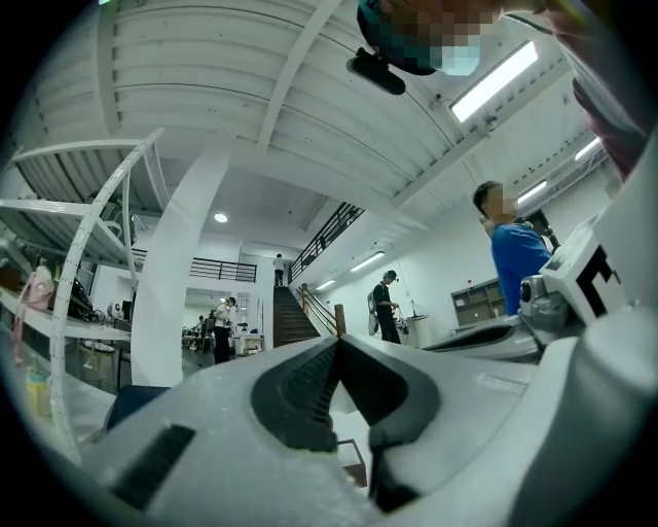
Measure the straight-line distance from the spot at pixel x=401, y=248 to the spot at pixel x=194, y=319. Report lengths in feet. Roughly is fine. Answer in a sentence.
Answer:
In the real scene, the spot at pixel x=401, y=248 and the spot at pixel x=194, y=319 are separated by 24 feet, point to point.
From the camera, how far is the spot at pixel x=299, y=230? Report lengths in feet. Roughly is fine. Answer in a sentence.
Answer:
The estimated depth of the spot at pixel x=299, y=230 from the camera is 24 feet.
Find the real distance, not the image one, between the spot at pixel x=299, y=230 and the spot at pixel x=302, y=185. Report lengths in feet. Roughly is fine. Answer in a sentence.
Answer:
Between the spot at pixel x=299, y=230 and the spot at pixel x=302, y=185, the distance is 19 feet.
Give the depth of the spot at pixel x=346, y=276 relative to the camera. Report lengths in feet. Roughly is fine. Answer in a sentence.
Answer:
The camera sees the spot at pixel x=346, y=276 at a depth of 17 feet.
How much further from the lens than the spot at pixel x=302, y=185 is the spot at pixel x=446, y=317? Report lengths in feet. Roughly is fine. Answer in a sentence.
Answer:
The range offset of the spot at pixel x=446, y=317 beyond the spot at pixel x=302, y=185 is 2 feet.
